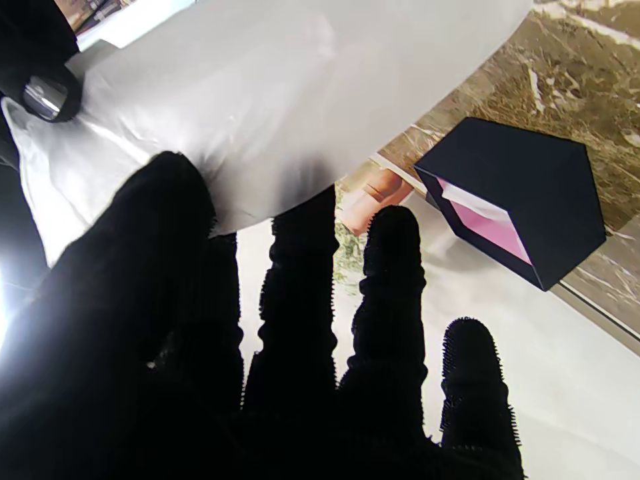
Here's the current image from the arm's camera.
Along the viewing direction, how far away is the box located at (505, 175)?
Depth: 29.8 centimetres.
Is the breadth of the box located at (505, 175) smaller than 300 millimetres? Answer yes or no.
yes
